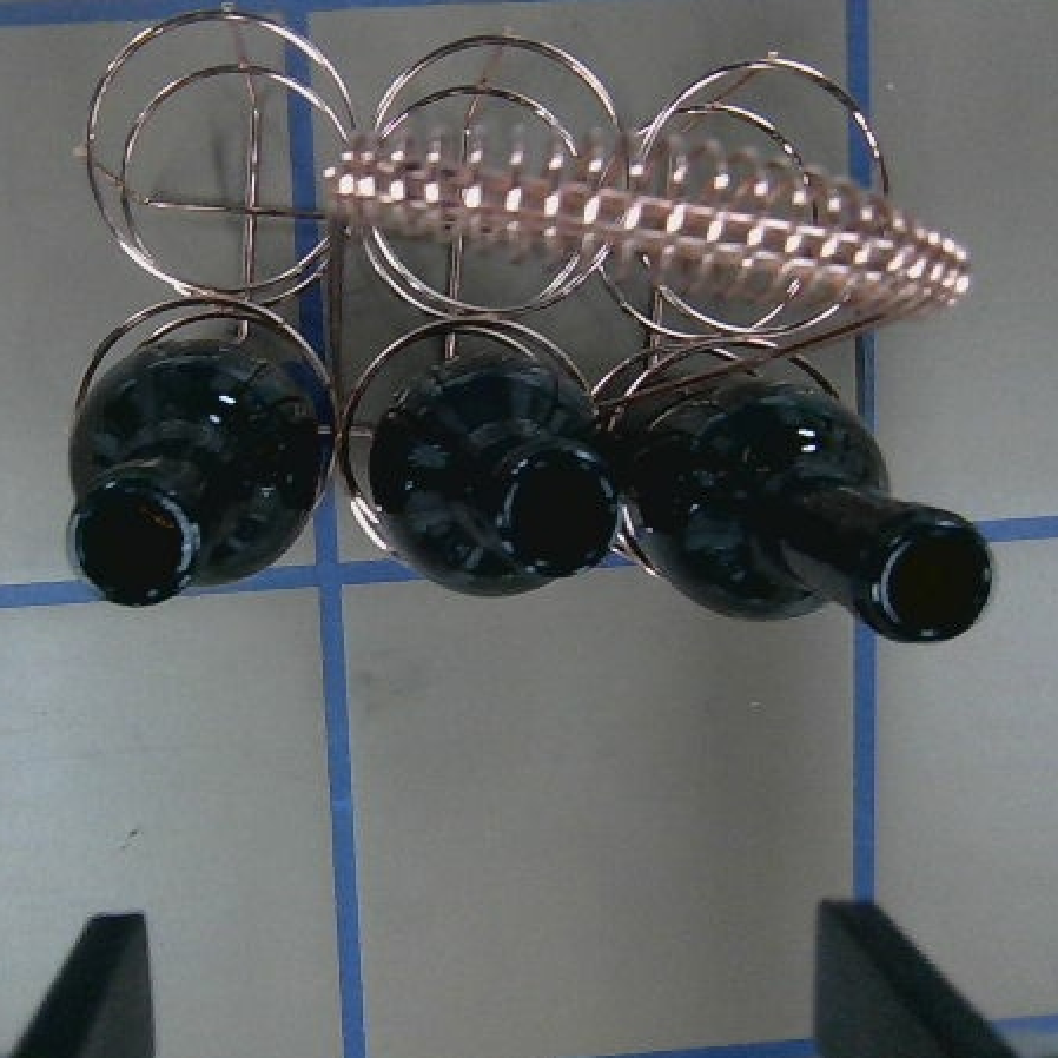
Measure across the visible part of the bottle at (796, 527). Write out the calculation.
True span ≈ 6.4 cm
Edges: (784, 615), (817, 391)
Apparent span = sqrt((817 - 784)^2 + (615 - 391)^2) = 226 px
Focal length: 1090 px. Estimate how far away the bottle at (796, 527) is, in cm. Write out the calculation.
Distance from the camera = focal length * true span / apparent span = 1090 * 6.4 / 226 = 30.9 cm
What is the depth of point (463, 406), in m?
0.302
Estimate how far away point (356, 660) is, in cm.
47.7
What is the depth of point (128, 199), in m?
0.449
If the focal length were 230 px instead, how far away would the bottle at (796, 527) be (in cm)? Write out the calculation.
Distance from the camera = focal length * true span / apparent span = 230 * 6.4 / 226 = 6.5 cm
